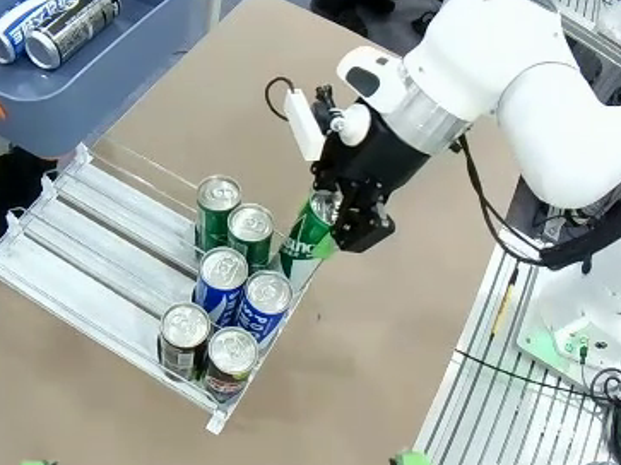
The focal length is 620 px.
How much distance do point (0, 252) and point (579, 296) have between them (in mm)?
892

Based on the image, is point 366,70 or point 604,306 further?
point 604,306

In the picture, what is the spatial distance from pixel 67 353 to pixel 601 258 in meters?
0.806

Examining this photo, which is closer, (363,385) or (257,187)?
(363,385)

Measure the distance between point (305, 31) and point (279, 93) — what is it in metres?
0.184

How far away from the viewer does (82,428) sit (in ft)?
2.124

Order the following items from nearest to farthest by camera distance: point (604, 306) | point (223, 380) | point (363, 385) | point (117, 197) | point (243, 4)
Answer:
point (223, 380) < point (363, 385) < point (117, 197) < point (604, 306) < point (243, 4)

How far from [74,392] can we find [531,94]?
1.905ft

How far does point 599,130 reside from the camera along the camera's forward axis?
476mm

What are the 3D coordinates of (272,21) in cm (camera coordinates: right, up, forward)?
(-6.3, 39.5, 110.6)

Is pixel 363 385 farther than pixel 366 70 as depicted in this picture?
Yes

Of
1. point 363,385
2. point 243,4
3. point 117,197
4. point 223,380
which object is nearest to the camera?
point 223,380

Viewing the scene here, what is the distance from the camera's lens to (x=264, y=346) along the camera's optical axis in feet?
2.319

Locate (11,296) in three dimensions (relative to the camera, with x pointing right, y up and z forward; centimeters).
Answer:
(-37.5, -7.8, 70.7)

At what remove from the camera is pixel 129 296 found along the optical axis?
0.744 m

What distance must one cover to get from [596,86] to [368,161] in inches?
63.26

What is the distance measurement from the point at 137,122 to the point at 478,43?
0.575 m

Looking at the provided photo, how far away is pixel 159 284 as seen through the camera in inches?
29.98

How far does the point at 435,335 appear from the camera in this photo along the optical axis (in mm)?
829

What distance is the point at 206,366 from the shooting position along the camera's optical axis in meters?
0.672

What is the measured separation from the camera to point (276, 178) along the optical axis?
90.2 centimetres

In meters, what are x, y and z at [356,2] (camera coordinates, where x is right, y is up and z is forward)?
(0.225, 1.026, 2.628)

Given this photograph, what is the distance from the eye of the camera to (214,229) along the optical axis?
27.93 inches
